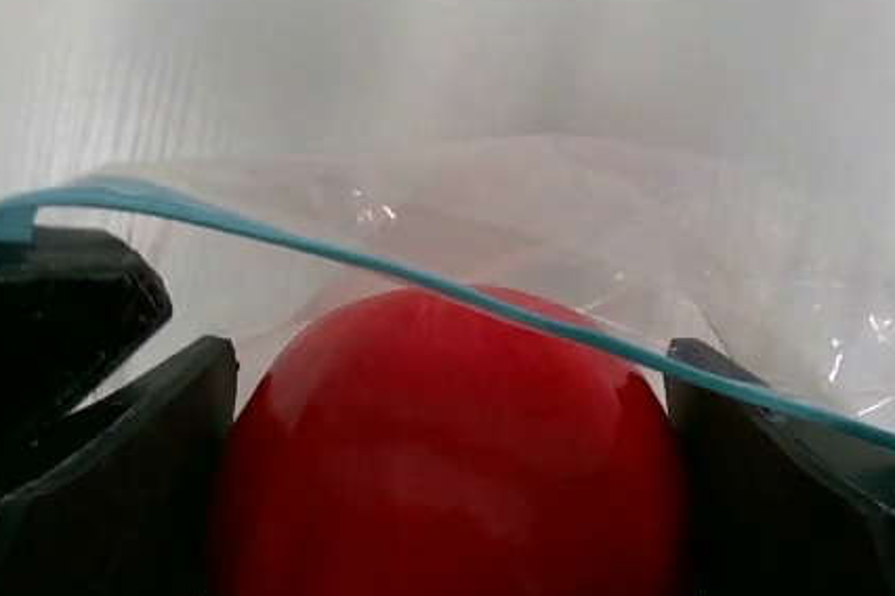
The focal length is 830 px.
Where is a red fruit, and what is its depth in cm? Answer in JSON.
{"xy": [448, 536], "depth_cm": 10.5}
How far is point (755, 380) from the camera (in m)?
0.123
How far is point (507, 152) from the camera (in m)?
0.243
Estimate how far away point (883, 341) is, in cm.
23.6
